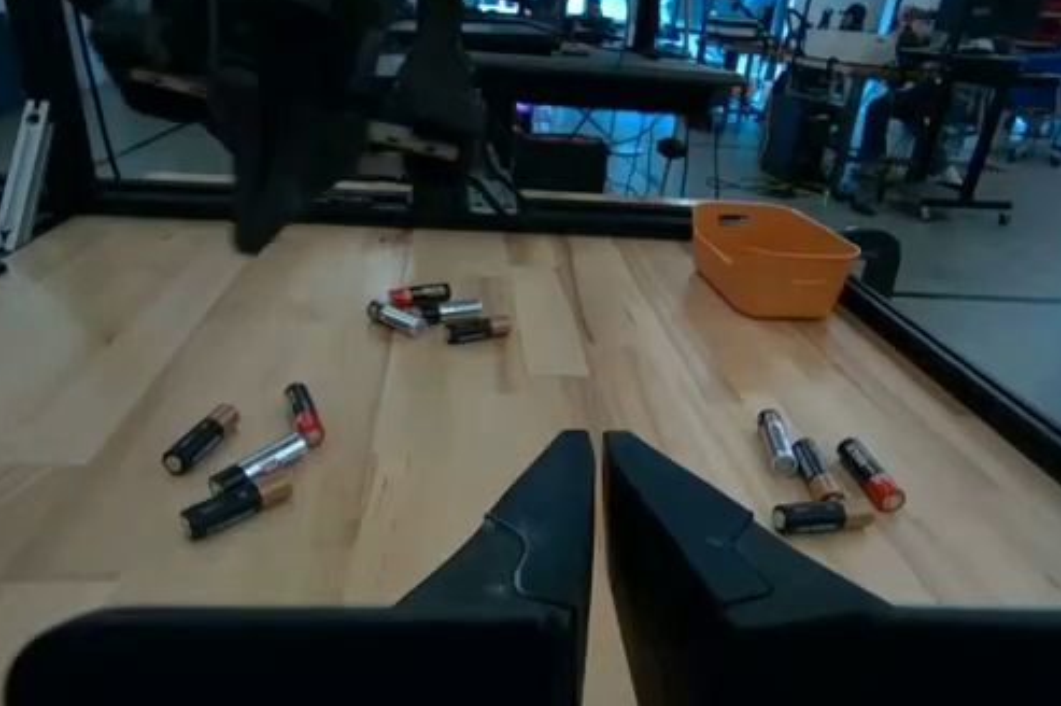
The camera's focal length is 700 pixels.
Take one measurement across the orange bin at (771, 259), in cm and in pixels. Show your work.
Real span ~ 13.5 cm
Edges: (696, 260), (853, 260)
Span in the image = 853 - 696 = 157 px
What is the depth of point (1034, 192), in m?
4.900
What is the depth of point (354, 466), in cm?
36.2
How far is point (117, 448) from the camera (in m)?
0.359
